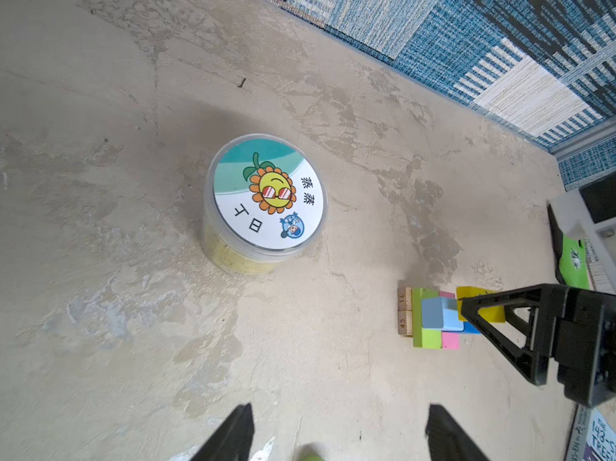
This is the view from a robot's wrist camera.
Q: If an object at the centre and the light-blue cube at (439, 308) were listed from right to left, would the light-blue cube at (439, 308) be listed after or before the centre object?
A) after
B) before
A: B
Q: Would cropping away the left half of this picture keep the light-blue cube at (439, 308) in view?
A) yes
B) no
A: A
